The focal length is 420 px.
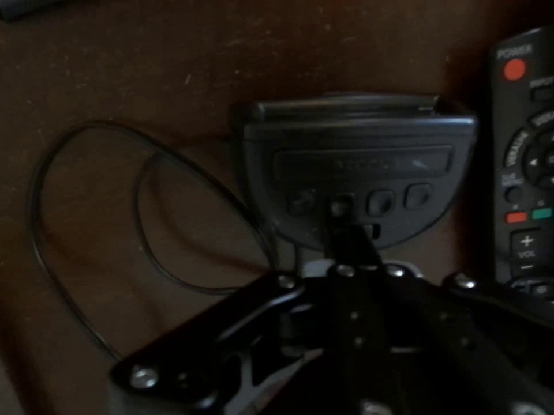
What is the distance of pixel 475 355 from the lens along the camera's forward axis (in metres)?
0.085

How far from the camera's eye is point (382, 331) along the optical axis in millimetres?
94

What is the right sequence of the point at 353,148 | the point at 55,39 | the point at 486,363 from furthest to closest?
the point at 55,39 > the point at 353,148 > the point at 486,363

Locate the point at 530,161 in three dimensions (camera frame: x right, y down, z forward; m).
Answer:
(0.106, -0.019, 0.181)

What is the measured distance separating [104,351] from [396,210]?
17.6 centimetres

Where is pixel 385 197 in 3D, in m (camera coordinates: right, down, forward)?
(0.043, -0.004, 0.169)

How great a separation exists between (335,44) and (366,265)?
4.16 inches

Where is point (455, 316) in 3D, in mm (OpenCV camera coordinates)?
(41, 25, 99)

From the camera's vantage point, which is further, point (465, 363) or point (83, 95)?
point (83, 95)

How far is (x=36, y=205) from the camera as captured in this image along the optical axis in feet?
0.681

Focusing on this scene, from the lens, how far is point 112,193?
20.8 cm

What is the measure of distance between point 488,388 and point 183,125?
0.537 ft

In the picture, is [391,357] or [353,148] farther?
[353,148]

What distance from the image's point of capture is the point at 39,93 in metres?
0.191

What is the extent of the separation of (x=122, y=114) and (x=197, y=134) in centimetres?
3.6

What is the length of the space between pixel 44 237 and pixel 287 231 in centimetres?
13.0

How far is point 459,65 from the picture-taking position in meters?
0.195

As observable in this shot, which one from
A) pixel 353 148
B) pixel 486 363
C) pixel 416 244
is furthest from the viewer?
pixel 416 244

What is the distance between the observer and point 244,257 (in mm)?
220

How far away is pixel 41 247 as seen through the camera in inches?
8.46

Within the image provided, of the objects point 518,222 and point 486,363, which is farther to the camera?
point 518,222

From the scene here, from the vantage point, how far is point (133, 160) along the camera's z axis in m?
0.203

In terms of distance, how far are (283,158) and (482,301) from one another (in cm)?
8.3
